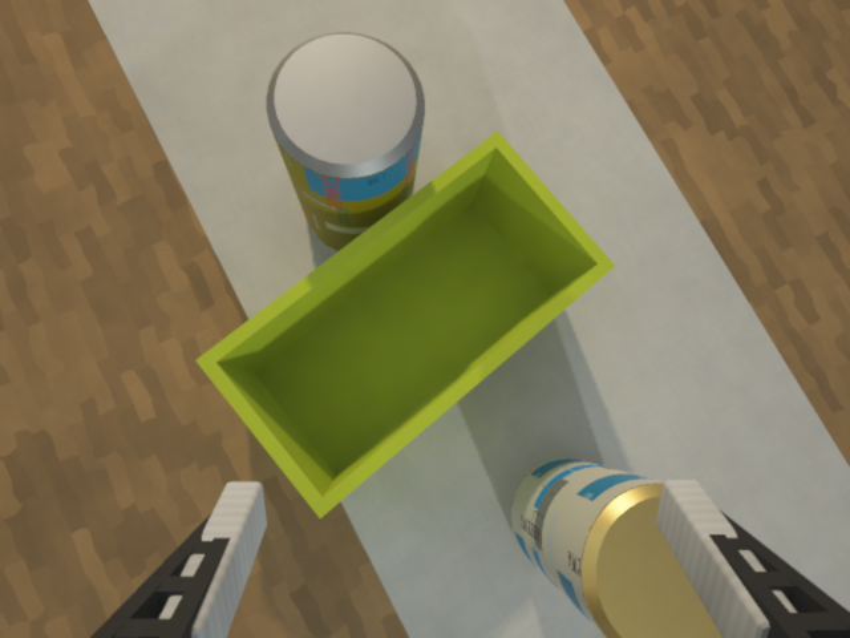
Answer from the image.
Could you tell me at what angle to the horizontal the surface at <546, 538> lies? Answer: 90°
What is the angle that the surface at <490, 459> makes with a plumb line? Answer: 90°
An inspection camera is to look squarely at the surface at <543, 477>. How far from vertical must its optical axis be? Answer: 90°
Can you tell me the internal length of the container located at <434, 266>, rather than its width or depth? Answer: 0.167 meters
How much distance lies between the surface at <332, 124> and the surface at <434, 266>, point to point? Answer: 0.130 meters
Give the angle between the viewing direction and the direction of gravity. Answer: 10°
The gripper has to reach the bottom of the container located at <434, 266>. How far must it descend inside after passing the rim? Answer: 0.076 meters
